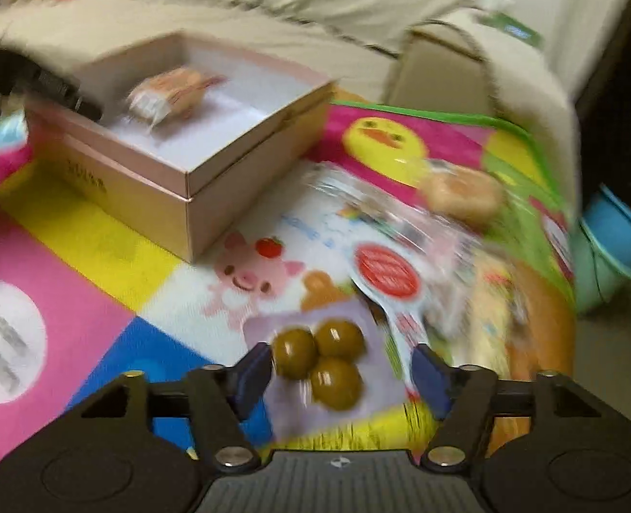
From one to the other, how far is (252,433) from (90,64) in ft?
0.983

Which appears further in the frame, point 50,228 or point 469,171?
point 469,171

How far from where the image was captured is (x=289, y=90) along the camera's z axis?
311 mm

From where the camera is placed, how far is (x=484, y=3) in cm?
86.7

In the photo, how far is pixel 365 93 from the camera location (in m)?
0.634

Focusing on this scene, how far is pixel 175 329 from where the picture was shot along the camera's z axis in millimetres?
180

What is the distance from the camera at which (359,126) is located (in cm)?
37.3

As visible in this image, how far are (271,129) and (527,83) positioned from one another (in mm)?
342

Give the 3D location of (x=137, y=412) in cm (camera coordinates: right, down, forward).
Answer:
(-4.0, 3.4, 6.8)

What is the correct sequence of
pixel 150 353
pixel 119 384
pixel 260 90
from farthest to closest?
pixel 260 90, pixel 150 353, pixel 119 384

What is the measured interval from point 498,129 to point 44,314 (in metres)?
0.498

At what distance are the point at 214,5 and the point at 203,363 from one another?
117.6 cm

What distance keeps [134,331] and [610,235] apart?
3.792 ft

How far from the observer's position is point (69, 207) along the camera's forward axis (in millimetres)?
212

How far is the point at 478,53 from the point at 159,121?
0.370 m

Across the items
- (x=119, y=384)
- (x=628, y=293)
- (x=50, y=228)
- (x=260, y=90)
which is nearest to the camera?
(x=119, y=384)

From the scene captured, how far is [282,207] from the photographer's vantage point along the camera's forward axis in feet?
0.856

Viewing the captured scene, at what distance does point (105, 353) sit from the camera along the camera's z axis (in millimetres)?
159

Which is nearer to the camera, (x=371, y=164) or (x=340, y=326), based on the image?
(x=340, y=326)

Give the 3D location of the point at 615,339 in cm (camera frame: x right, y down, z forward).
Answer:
(116.1, 32.1, 101.4)

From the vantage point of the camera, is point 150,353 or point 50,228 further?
point 50,228

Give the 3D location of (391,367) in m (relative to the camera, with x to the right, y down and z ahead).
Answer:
(0.043, 0.063, 0.194)

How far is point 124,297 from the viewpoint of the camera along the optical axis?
0.603 ft
